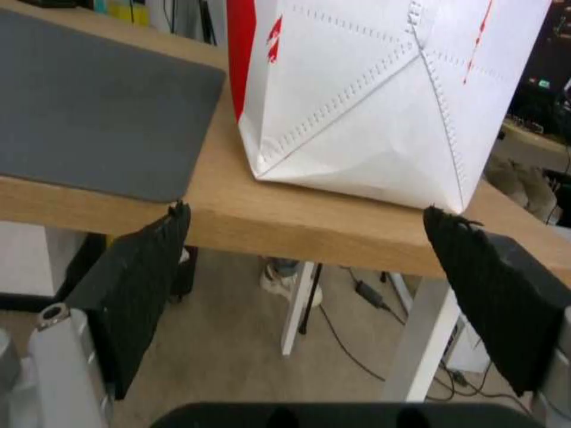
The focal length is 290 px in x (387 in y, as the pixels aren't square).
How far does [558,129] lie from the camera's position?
1.019m

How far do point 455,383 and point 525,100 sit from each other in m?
0.920

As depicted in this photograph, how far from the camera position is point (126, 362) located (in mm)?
80

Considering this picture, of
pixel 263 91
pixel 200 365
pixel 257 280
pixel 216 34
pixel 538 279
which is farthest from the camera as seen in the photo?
pixel 216 34

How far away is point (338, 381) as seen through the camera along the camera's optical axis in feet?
3.566

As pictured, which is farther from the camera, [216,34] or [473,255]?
[216,34]

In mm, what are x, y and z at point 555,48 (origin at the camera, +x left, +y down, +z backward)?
(-890, -409, -942)

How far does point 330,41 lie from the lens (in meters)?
0.192

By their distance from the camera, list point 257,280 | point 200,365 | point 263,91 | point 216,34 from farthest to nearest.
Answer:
point 216,34, point 257,280, point 200,365, point 263,91

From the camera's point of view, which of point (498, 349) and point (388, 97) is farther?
point (388, 97)

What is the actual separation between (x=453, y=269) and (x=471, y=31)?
0.518 feet

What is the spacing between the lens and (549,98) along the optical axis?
99.5cm

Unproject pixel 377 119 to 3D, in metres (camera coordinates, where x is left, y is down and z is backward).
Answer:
(-0.067, -0.051, -0.207)

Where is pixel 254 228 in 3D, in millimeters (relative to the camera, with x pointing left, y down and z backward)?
(20, 7, -185)

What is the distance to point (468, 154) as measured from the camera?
0.227m

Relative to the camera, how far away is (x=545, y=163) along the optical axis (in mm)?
1020

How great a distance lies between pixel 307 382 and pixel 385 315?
566mm

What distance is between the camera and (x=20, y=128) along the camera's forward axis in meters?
0.208

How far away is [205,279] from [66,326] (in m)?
1.235

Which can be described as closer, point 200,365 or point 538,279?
point 538,279

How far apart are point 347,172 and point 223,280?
114.0 centimetres

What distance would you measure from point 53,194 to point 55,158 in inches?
1.19

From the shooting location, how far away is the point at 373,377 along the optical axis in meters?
1.141
